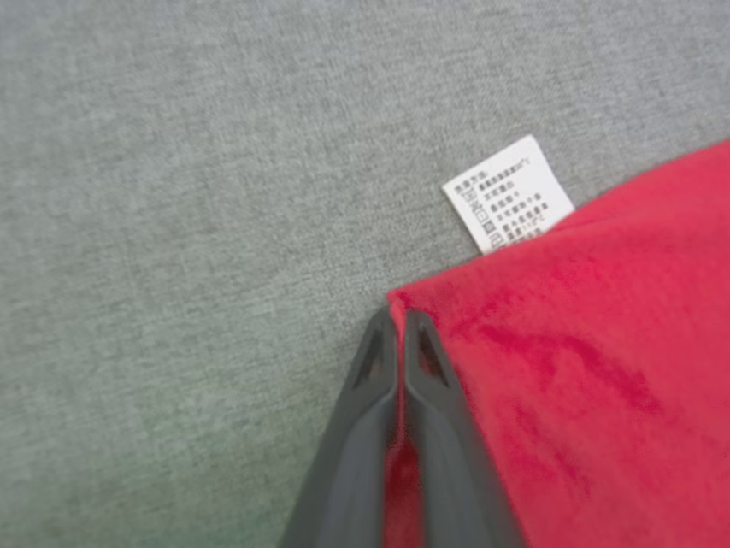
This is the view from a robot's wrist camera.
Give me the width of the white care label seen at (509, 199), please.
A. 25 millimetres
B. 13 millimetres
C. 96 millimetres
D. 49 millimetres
A
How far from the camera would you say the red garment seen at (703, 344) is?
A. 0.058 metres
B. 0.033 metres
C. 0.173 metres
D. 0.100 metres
D
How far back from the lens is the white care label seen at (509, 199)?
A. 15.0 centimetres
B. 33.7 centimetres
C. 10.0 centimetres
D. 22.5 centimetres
C
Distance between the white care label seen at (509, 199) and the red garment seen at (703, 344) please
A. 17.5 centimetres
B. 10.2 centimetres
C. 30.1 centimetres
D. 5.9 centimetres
D
